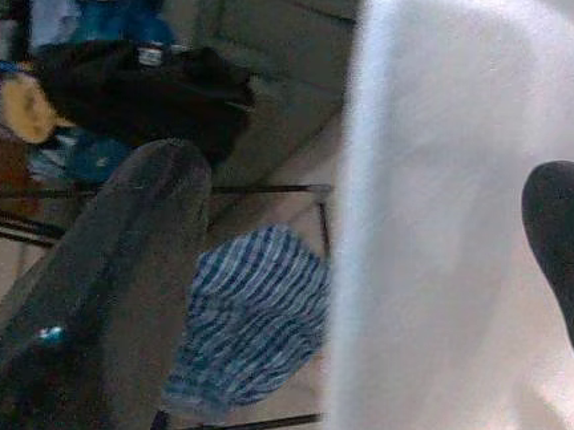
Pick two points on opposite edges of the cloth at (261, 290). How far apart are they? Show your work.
Real span ≈ 25.7 cm
Endpoints: (232, 406), (278, 225)
Span in the image = √((278 − 232)² + (406 − 225)²) = 187 px
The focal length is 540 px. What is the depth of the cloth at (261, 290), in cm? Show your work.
Distance = focal length × real span ÷ span in the image = 540 × 25.7 ÷ 187 = 74.2 cm
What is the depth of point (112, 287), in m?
0.061
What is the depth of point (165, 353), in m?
0.081
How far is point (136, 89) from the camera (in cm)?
83.6
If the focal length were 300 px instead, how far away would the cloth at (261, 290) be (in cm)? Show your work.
Distance = focal length × real span ÷ span in the image = 300 × 25.7 ÷ 187 = 41.2 cm
